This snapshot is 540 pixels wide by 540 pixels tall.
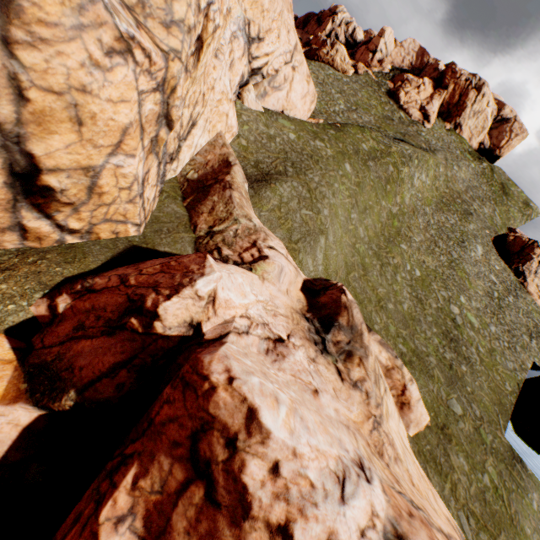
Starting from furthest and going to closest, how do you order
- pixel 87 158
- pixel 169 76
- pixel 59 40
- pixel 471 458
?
pixel 471 458
pixel 169 76
pixel 87 158
pixel 59 40

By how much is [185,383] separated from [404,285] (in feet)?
88.9

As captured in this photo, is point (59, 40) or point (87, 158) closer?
point (59, 40)

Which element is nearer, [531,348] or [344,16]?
[531,348]

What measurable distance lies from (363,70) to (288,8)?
1851 inches

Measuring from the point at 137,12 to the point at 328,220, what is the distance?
17.6 metres

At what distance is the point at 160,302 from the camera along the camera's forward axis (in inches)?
393

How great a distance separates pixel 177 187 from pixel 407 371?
63.6 ft

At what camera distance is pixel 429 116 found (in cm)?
5950

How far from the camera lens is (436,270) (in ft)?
111

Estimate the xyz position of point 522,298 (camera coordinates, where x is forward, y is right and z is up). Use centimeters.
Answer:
(4125, 3861, -432)

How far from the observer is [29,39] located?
7.07m

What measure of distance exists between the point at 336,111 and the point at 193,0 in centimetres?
4494

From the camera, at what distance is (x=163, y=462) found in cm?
694

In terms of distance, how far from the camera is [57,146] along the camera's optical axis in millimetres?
9305

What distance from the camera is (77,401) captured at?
8.16 metres

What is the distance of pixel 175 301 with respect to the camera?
33.6ft

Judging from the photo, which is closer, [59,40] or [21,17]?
[21,17]

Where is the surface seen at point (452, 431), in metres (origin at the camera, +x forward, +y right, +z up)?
(19.27, 13.03, -11.53)

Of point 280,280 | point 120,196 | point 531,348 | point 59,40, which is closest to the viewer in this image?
point 59,40

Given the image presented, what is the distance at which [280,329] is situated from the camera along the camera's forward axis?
529 inches

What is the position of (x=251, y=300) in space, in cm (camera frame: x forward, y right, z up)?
(1323, -89, -151)

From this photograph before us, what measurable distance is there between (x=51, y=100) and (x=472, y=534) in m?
27.4
